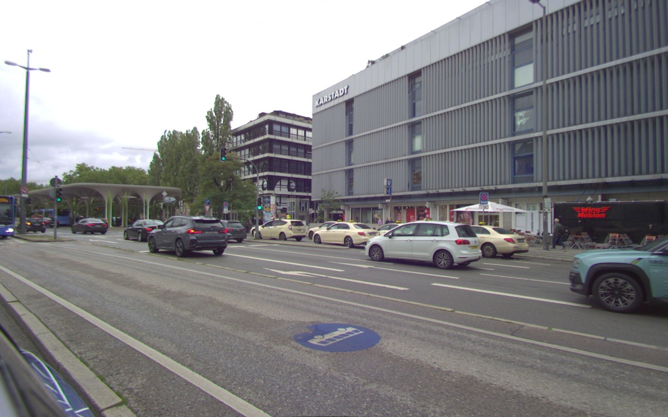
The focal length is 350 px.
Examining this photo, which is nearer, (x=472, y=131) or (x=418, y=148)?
(x=472, y=131)

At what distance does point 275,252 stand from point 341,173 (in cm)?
3235

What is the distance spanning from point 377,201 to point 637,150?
25.3m

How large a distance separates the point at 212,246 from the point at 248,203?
26913 millimetres

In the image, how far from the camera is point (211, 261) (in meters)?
13.0

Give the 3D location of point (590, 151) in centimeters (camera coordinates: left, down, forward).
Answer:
(-1896, -392, 2514)

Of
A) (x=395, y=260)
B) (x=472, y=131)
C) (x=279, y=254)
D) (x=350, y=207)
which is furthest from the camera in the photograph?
(x=350, y=207)

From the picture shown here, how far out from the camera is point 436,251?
1143 cm

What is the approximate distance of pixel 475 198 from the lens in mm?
33030

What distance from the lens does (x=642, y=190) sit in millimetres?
23357

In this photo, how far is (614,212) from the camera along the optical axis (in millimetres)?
20259

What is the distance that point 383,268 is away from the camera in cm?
1173

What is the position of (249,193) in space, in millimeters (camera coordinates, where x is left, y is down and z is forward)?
(9481, -1584, 41562)

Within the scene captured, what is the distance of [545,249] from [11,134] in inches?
2876

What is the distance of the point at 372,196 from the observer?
43.2 metres

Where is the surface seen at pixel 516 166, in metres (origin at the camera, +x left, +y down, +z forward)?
(-16.13, -3.42, 29.90)

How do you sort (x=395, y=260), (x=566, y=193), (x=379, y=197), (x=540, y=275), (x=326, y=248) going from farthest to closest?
(x=379, y=197) > (x=566, y=193) > (x=326, y=248) > (x=395, y=260) > (x=540, y=275)

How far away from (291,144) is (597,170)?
2197 inches

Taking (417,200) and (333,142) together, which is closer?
(417,200)

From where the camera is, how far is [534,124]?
28282mm

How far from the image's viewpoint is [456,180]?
34.8 meters

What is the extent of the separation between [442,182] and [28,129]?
3880 centimetres

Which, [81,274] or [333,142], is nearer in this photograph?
[81,274]
